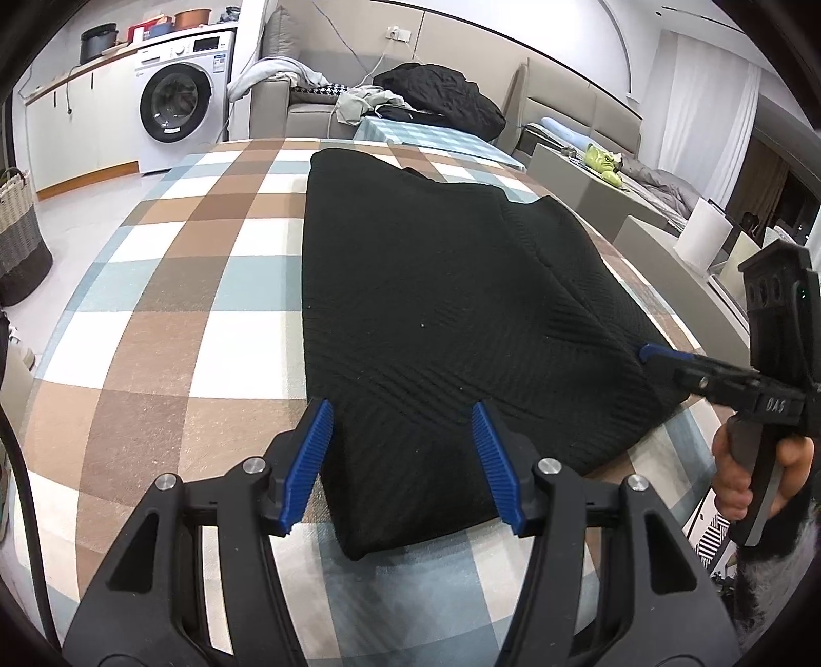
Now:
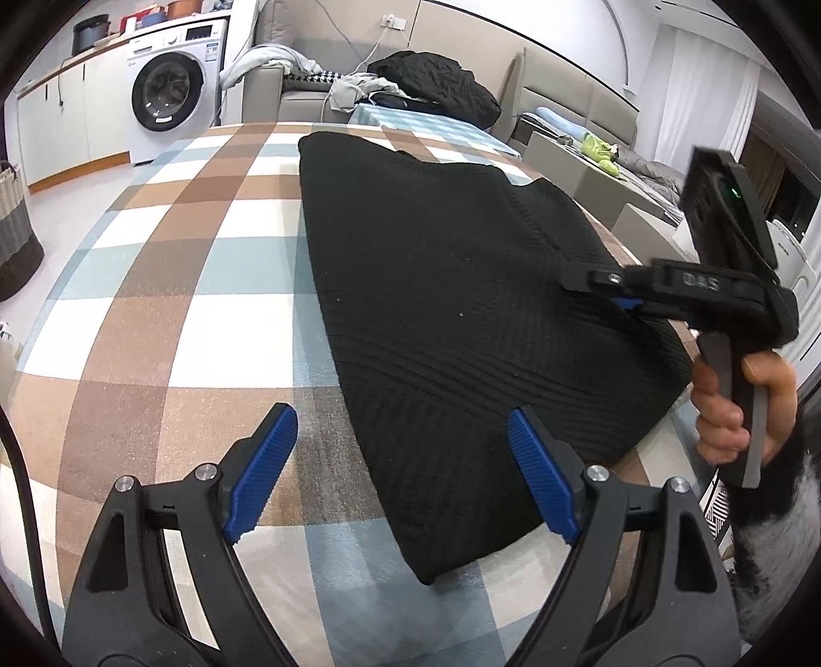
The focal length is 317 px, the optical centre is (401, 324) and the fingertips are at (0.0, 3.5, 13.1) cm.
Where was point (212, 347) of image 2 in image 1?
[230, 361]
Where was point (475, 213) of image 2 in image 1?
[474, 232]
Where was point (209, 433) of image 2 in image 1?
[230, 440]
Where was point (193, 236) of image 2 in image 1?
[208, 253]
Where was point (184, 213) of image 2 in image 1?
[199, 229]
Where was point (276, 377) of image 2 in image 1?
[288, 390]
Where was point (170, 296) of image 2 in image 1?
[188, 312]
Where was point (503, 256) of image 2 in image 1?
[498, 275]
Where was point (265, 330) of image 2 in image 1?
[279, 346]
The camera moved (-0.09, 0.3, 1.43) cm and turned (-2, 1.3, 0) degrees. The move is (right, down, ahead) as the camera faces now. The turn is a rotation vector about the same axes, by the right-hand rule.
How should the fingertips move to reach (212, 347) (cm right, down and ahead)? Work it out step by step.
Match in image 1: (230, 361)
Lens distortion: too large to triangulate
Depth by eye: about 15.0 cm
Right of the camera: about -10.3 cm
Down from the camera: about 1.3 cm
From the fingertips = (right, down, depth) - fingertips = (-10.3, 1.3, 15.0) - (0.0, 3.5, 13.1) = (-10.3, -2.2, 1.9) cm
Would the fingertips close on that exact spot? no
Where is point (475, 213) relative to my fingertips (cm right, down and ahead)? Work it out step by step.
Match in image 1: (474, 232)
Lens distortion: small
With the camera's turn undone = (474, 232) rotated by (2, -1.3, 0) degrees = (467, 220)
Parallax in x = 467 - 475 = -8 px, too small to triangulate
Depth by eye: about 28.0 cm
Right of the camera: about 7.0 cm
Down from the camera: about -10.4 cm
From the fingertips = (right, down, depth) - fingertips = (7.0, -10.4, 28.0) - (0.0, 3.5, 13.1) = (7.0, -13.9, 14.9) cm
Would the fingertips close on that exact spot? no
